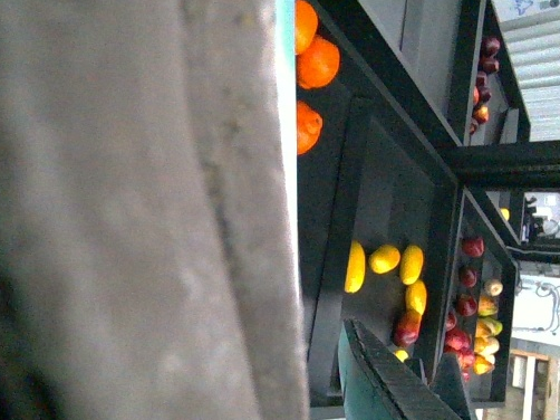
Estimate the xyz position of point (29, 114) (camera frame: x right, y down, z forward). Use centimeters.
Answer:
(-2.7, -1.0, 4.6)

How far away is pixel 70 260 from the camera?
1.87 inches

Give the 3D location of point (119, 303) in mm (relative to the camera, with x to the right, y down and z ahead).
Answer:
(-18, 11, 50)

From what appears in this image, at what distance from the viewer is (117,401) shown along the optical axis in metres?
0.05

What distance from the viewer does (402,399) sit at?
2.93 inches

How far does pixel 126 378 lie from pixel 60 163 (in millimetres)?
25

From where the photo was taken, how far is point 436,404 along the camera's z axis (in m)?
0.08

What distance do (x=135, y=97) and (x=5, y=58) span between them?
1.4 cm

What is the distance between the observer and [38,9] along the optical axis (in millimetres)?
46

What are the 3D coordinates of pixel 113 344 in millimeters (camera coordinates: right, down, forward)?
(-19, 15, 49)

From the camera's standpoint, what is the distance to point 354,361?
0.281 ft

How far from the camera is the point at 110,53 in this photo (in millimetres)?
50

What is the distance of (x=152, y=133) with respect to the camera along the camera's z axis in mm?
55

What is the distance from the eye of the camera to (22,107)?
0.150 ft

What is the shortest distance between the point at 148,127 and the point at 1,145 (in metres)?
0.02
